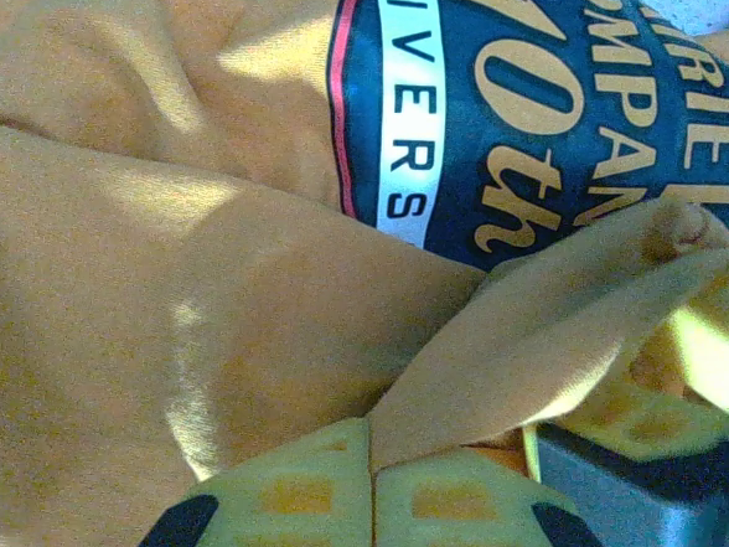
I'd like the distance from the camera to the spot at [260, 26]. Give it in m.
The spot at [260, 26] is at a depth of 0.125 m.
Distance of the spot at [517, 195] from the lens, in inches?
Looking through the camera, the spot at [517, 195] is about 5.7 in away.
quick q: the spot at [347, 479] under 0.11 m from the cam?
yes
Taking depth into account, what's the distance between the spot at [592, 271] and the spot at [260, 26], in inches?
The vector from the spot at [592, 271] to the spot at [260, 26] has a length of 4.2 in.
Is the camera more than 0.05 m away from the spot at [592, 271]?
yes
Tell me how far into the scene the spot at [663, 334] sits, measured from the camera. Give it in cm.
The spot at [663, 334] sits 11.3 cm from the camera.
